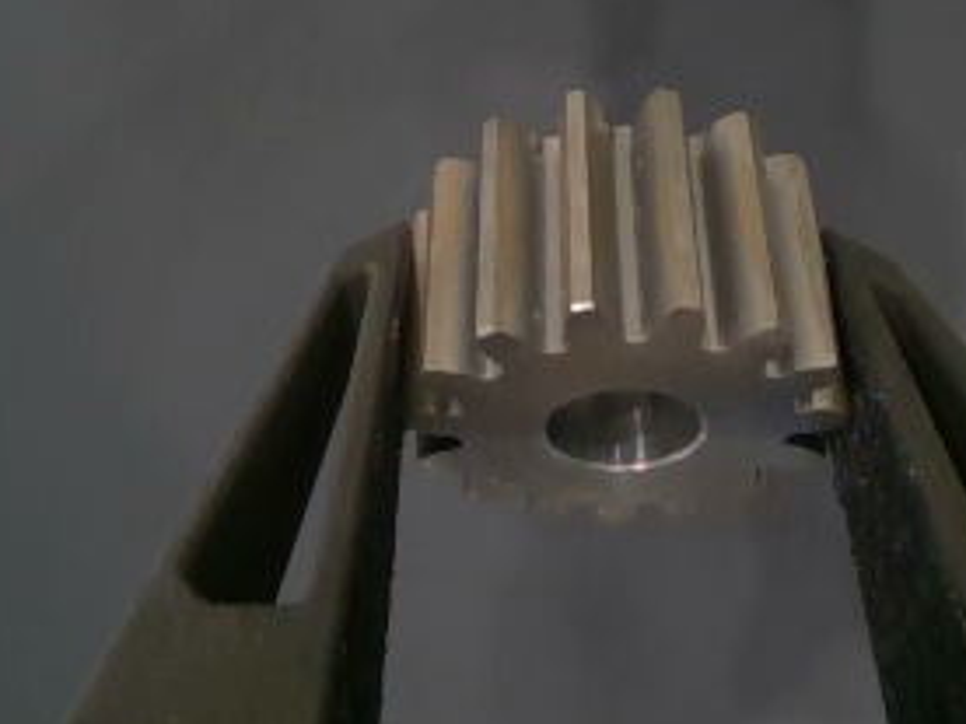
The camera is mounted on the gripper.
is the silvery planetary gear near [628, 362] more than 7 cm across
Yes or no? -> No.
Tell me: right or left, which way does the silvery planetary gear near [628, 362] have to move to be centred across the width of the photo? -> Left.
